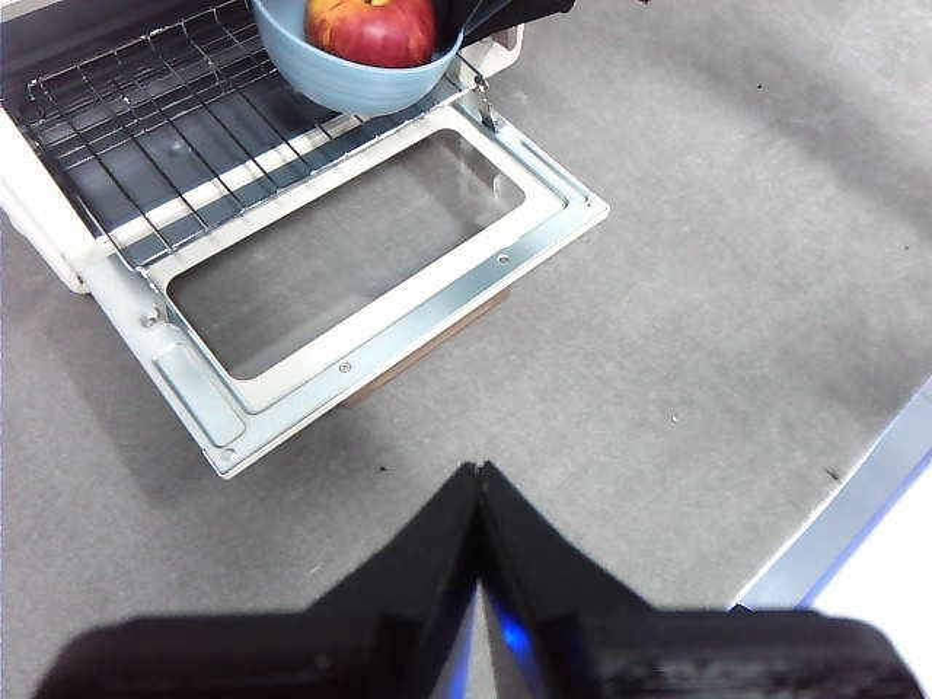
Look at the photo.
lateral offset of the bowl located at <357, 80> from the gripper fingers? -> 2.6in to the left or so.
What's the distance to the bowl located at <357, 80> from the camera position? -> 14.2in.
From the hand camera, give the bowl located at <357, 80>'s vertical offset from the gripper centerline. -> Just 3.2in up.
